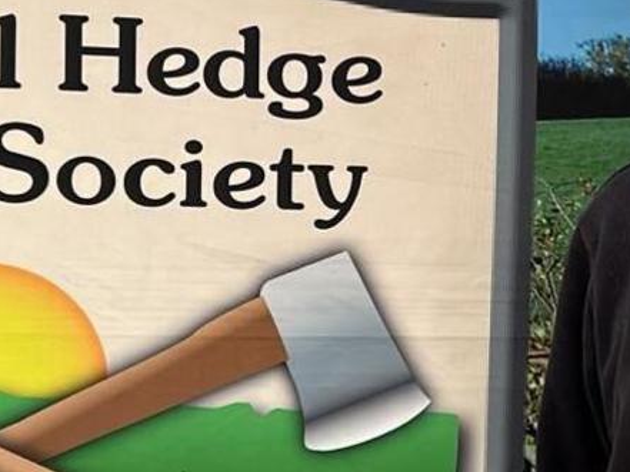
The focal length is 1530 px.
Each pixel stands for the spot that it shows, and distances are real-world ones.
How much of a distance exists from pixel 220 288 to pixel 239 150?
16 centimetres

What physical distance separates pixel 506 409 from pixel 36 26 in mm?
706

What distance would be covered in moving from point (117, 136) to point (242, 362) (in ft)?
0.98

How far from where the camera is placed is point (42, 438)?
179 centimetres

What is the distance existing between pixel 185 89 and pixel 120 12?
11 centimetres

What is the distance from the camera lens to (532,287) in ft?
6.06

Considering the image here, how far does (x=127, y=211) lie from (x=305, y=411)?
12.3 inches

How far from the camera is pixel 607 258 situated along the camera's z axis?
161cm

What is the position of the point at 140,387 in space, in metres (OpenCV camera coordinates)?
(-0.20, 0.17, 1.79)

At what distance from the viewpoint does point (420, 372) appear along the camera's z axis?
182 cm

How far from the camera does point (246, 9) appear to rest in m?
1.79

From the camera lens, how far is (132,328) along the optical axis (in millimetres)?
1794

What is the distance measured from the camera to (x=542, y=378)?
6.07ft

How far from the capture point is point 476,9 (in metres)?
1.82

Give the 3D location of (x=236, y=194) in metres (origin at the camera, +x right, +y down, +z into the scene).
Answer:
(-0.09, -0.05, 1.80)

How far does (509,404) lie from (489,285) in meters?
0.15

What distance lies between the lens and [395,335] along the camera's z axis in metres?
1.82

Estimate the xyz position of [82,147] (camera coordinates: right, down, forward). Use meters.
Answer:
(-0.26, -0.10, 1.78)
